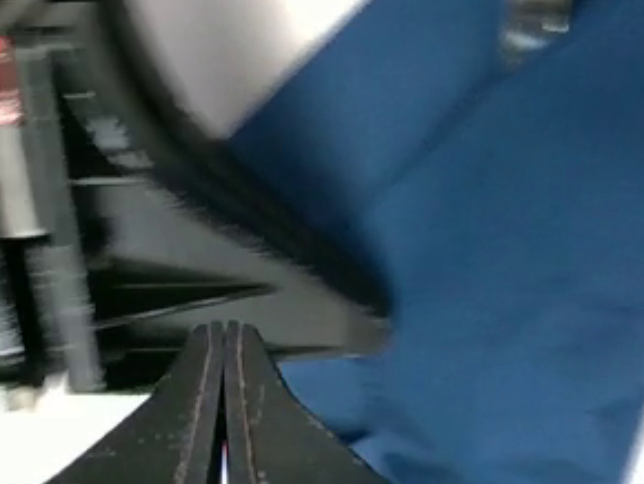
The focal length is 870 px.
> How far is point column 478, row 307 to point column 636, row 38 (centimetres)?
Looks like 8.3 centimetres.
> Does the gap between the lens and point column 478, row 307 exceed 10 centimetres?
yes
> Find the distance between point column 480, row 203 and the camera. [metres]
I'd estimate 0.224 metres.
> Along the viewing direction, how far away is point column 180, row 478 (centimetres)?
Its depth is about 8.0 centimetres.
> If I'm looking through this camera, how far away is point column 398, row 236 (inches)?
That's 9.5 inches.
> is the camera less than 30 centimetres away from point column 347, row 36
yes
